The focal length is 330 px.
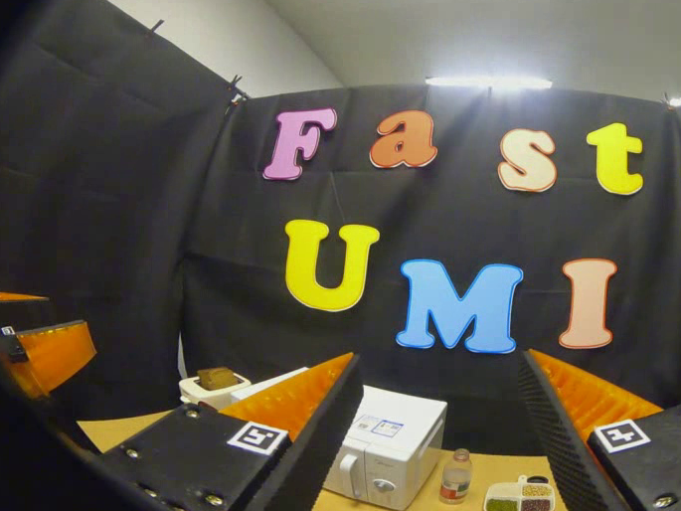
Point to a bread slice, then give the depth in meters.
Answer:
(216, 383), 0.829 meters

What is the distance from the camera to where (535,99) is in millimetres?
777

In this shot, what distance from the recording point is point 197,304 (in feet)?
3.833

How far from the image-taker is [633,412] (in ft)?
0.203

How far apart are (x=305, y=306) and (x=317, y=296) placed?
5.8 centimetres

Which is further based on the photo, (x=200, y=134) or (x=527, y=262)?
(x=200, y=134)

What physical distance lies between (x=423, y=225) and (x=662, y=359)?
84.9cm

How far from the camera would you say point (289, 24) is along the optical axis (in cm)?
185.1

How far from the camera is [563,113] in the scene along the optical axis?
73.4 cm

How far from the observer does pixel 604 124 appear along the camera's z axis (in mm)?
670

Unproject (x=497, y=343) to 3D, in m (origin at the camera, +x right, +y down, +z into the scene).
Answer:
(0.392, 0.275, 0.735)

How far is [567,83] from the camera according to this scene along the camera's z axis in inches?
66.43

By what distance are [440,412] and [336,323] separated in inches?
17.27

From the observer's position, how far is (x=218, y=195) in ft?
3.825

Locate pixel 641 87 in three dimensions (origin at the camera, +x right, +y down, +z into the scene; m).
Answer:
(2.218, -1.489, 1.278)

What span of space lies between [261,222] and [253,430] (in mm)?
1042

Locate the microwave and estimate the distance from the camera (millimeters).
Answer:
(391, 454), 433 millimeters

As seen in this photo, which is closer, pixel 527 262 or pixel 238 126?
pixel 527 262

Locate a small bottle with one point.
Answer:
(454, 476)

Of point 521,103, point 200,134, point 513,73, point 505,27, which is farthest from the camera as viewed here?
point 513,73
